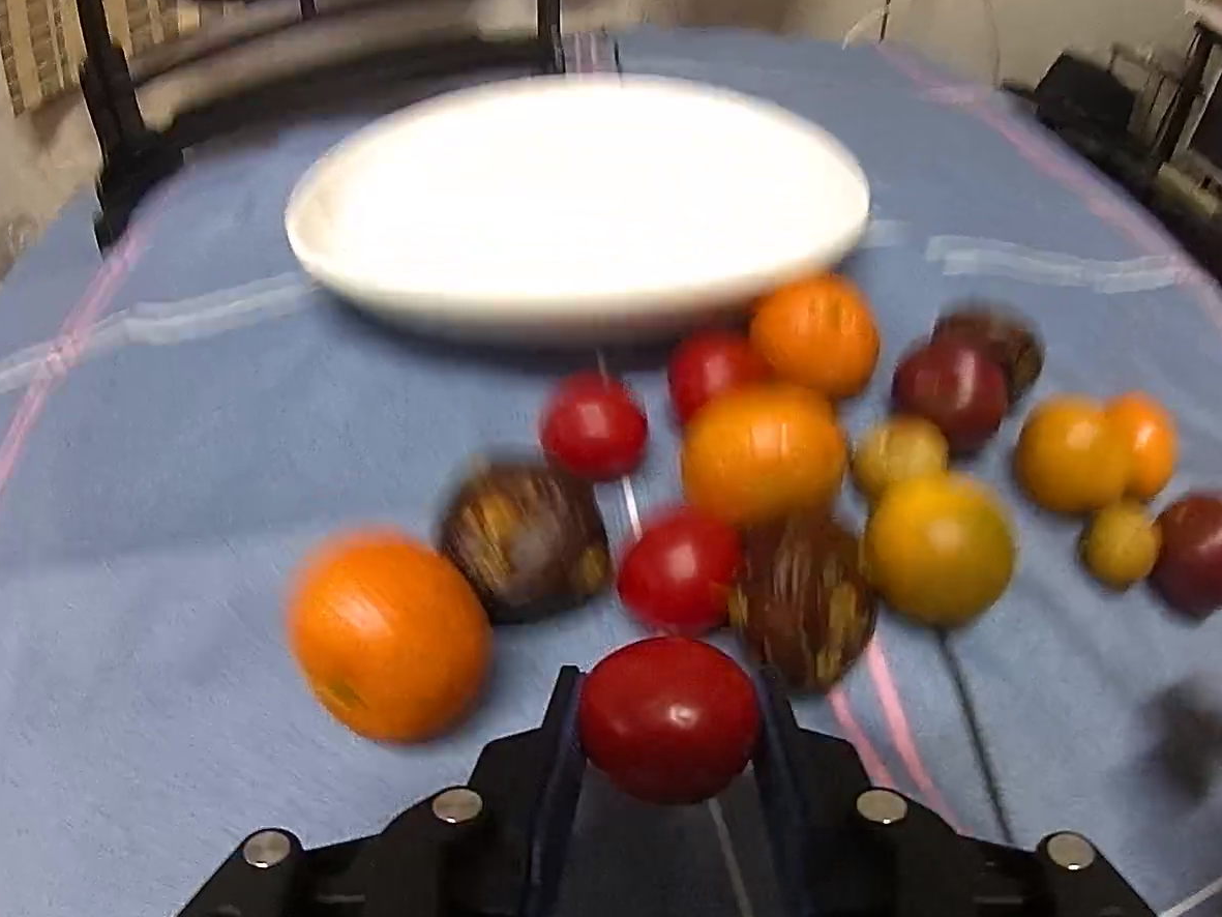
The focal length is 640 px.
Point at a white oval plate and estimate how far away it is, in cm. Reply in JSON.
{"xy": [571, 200], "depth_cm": 27.3}
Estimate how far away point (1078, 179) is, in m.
0.374
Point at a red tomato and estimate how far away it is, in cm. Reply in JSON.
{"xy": [669, 716], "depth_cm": 10.2}
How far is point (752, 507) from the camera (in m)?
0.153
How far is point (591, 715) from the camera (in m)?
0.107
